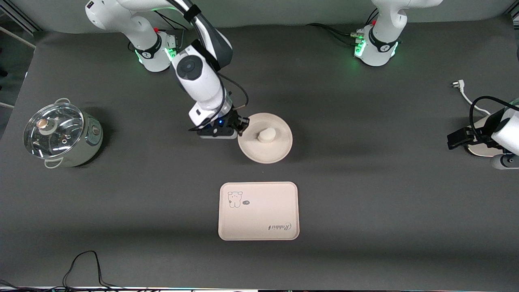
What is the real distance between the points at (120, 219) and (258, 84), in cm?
80.5
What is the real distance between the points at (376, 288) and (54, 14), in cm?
183.0
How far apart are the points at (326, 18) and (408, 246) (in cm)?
107.9
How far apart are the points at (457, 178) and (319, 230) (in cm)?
58.0
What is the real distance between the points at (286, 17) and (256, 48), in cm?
22.5
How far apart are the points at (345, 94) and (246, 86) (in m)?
0.45
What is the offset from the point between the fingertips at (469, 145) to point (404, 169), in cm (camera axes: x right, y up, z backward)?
5.2, -9.5, -38.8
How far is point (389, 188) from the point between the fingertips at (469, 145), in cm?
40.3
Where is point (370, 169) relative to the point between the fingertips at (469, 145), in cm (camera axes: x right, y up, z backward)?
-8.2, -9.4, -39.4
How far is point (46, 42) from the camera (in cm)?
136.4
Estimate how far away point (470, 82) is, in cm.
116.3
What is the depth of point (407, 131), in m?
1.11
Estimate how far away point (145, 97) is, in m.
1.22
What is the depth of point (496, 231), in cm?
95.4
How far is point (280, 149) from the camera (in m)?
0.95
